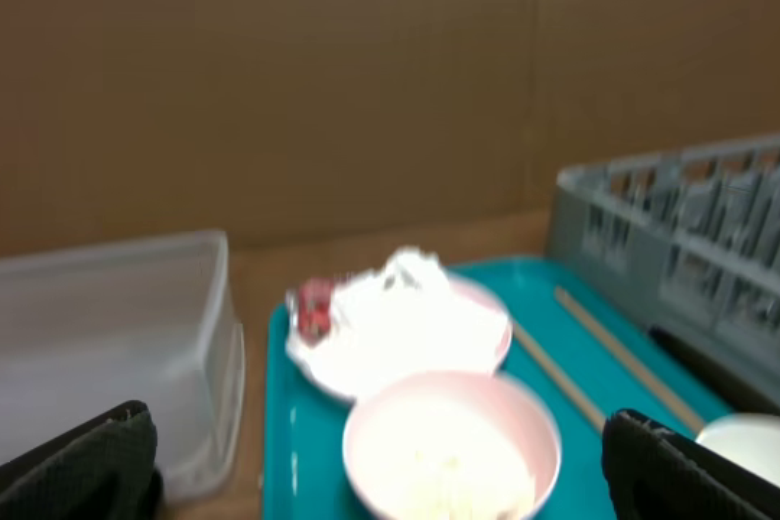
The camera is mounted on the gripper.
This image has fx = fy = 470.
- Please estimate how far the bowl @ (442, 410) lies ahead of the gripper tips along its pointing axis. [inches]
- 6.5 in
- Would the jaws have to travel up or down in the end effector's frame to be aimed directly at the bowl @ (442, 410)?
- Down
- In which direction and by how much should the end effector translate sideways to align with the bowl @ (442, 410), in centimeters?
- Right 4.1 cm
